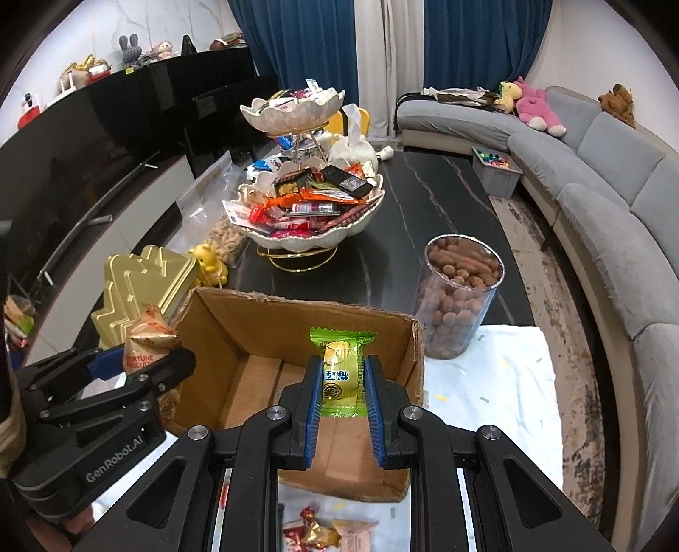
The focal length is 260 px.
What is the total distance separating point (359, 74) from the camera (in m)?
1.653

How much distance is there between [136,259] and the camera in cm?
28.0

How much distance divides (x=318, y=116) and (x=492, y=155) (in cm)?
149.5

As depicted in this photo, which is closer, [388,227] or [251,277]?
[251,277]

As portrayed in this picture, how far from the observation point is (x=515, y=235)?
1.097 metres

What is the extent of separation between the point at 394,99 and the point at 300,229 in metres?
2.150

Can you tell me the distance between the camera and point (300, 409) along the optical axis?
0.077m

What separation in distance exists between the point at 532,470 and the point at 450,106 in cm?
191.8

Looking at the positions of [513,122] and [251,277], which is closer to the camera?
[251,277]

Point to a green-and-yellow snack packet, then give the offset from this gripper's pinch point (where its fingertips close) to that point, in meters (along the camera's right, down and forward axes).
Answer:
(339, 373), offset (-0.003, -0.002, -0.022)

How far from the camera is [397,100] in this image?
1.802m

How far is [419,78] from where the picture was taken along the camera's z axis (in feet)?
5.423

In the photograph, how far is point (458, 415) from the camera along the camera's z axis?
11.15 inches

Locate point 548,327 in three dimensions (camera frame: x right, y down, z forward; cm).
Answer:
(78.0, 13.2, 76.3)

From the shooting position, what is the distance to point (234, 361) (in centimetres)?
33.2

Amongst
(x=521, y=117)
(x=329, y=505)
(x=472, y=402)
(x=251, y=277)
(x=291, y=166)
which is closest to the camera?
(x=329, y=505)

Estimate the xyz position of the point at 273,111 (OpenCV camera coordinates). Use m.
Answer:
(-0.112, -0.288, 0.335)

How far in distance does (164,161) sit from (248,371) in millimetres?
1621
